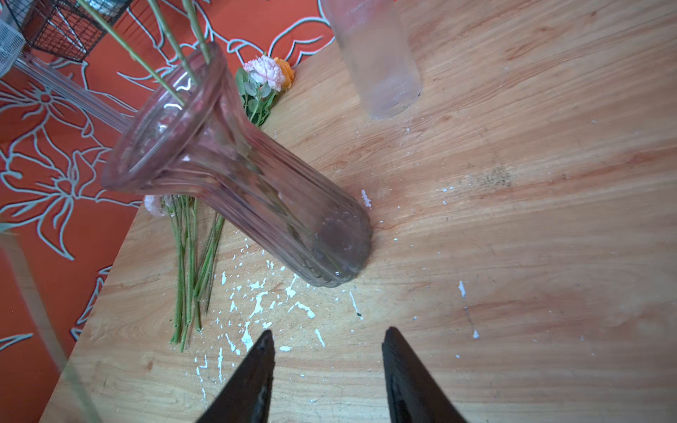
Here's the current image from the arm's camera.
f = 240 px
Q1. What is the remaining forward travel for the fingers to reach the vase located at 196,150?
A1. 54 mm

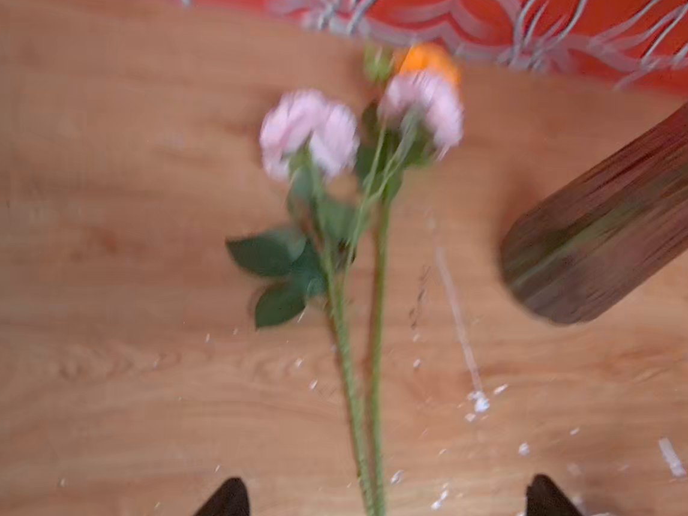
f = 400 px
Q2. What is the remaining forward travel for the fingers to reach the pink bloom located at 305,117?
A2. 275 mm

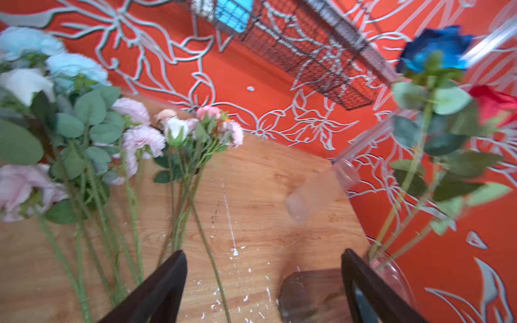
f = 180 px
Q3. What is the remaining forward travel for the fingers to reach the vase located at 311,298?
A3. 114 mm

